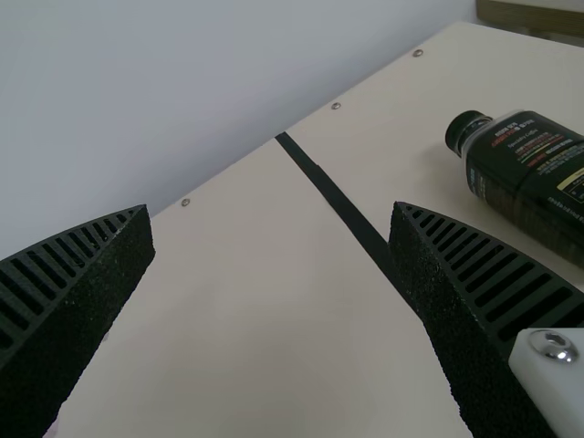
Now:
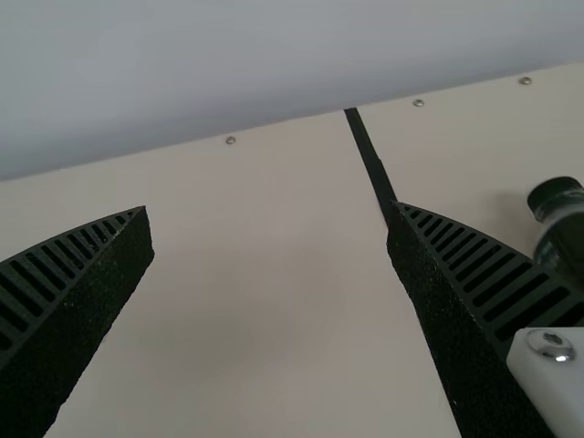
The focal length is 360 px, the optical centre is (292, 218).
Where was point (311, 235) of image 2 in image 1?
[280, 253]
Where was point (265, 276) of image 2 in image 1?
[250, 305]
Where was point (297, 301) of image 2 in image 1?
[285, 315]
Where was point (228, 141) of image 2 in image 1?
[183, 204]
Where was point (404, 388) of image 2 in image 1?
[404, 351]
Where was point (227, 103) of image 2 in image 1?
[173, 173]
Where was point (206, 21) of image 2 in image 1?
[126, 110]
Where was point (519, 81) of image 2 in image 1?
[413, 55]
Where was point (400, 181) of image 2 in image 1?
[341, 175]
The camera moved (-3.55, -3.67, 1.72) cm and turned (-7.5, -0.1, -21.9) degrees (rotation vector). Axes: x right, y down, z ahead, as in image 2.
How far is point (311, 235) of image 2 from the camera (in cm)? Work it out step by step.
Match in image 1: (280, 253)
Lens distortion: small
Corrected for the turn = (280, 253) rotated by (7.5, 0.1, 21.9) degrees = (277, 200)
Shift in y = 200 − 235 = -35 px
Pixels from centre = 200 − 218 = -18 px
Depth = (focal length × move down − pixels from centre × move ahead) / shift = (360 × (-3.67) − (-18) × 1.72) / (-35) = (-1321.2 − (-30.96)) / (-35) = -1290.24 / (-35) = 36.9 cm
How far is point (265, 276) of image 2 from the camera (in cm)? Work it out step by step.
Match in image 1: (250, 305)
Lens distortion: small
Corrected for the turn = (250, 305) rotated by (7.5, 0.1, 21.9) degrees = (231, 236)
Shift in y = 236 − 276 = -40 px
Pixels from centre = 236 − 218 = 18 px
Depth = (focal length × move down − pixels from centre × move ahead) / shift = (360 × (-3.67) − 18 × 1.72) / (-40) = (-1321.2 − 30.96) / (-40) = -1352.16 / (-40) = 33.8 cm
